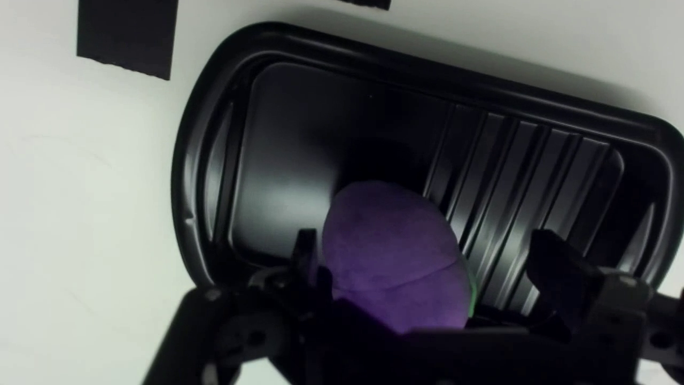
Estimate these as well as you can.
Next, the distance between the purple plush toy at (395, 257) and the black ridged tray at (184, 160). A rough figure will do.
Answer:
roughly 118mm
So how far away from us is the purple plush toy at (395, 257) in this picture? A rough figure will do.
Answer:
roughly 176mm
How far into the scene is the spot at pixel (488, 113), counting from the camera? A rough figure will do.
Answer:
roughly 207mm
Which of the spot at pixel (607, 354) or the spot at pixel (267, 147) is the shorter distance from the camera?
Answer:
the spot at pixel (607, 354)
Find the distance between the black ridged tray at (184, 160) and the camera. A rough figure will do.
Answer:
roughly 203mm
From the camera, how far is the spot at pixel (27, 235)? A rough figure will do.
Answer:
roughly 249mm
Estimate the camera's range to the spot at pixel (331, 135). A rough figure will do.
Answer:
roughly 216mm
Please compute the straight-line distance between the spot at pixel (488, 113) and the spot at pixel (331, 135). A rough figure will do.
Answer:
roughly 84mm
